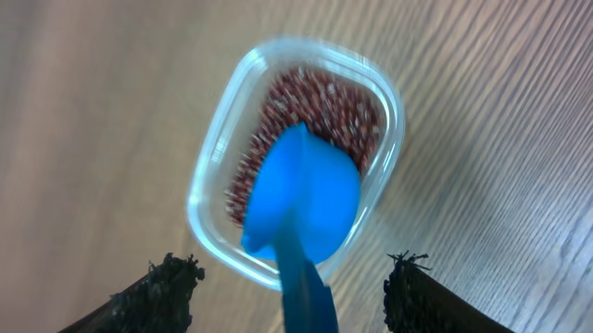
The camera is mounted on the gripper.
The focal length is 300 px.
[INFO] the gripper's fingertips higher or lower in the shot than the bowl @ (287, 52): lower
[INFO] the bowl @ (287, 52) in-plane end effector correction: left: 5 mm and up: 58 mm
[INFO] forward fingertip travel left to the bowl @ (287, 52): 128 mm
